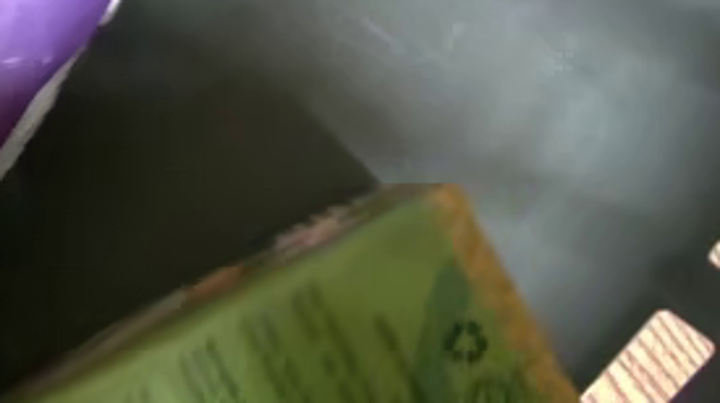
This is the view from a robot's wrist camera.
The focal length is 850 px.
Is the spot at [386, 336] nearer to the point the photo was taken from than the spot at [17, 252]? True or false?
True
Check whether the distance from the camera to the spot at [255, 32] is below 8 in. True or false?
True
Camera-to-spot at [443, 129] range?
5.8 in
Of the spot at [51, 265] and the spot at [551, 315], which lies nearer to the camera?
The spot at [51, 265]
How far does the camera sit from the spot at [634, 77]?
6.0 in
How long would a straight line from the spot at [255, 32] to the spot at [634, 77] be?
2.6 in
